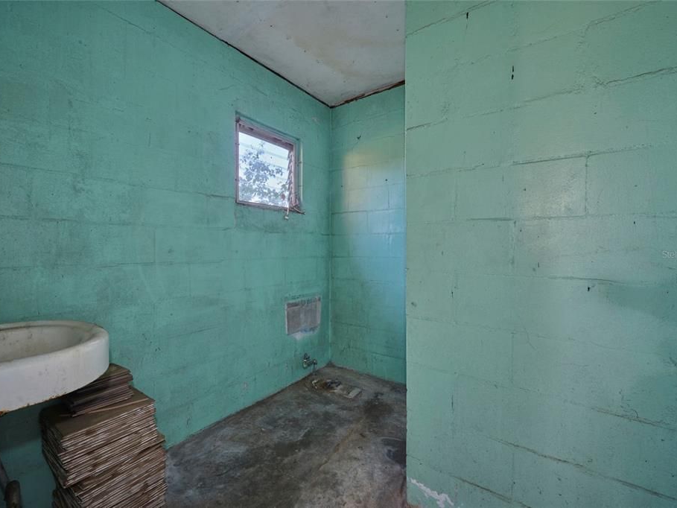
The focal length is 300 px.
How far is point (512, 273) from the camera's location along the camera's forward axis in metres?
1.35

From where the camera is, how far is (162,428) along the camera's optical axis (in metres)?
1.90

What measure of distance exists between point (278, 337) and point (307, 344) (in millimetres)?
467

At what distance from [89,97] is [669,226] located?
103 inches

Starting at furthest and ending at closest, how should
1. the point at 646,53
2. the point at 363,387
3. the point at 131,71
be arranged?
the point at 363,387, the point at 131,71, the point at 646,53

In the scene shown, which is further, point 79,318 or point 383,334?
point 383,334

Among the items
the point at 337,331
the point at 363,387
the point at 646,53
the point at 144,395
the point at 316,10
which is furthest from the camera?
the point at 337,331

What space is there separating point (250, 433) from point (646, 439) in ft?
6.85

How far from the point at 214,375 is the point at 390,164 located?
2.45 metres

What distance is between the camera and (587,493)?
4.05 feet

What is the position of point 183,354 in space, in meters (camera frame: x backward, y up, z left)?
(-2.01, -0.69, 1.06)

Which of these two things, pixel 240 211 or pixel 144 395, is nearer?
pixel 144 395

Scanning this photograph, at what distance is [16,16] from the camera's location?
1.33 meters

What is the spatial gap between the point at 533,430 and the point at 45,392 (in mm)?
1778

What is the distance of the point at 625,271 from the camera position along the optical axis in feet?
3.81

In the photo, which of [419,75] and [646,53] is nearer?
[646,53]

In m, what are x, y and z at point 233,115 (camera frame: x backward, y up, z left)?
(-2.32, 1.07, 0.82)

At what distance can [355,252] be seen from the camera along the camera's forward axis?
328 cm

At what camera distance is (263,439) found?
81.5 inches

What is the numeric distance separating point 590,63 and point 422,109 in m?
0.63

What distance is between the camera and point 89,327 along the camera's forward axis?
4.00 feet

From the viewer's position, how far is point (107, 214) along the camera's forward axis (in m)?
1.63

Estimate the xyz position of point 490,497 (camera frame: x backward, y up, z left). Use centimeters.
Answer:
(-141, -110, -68)
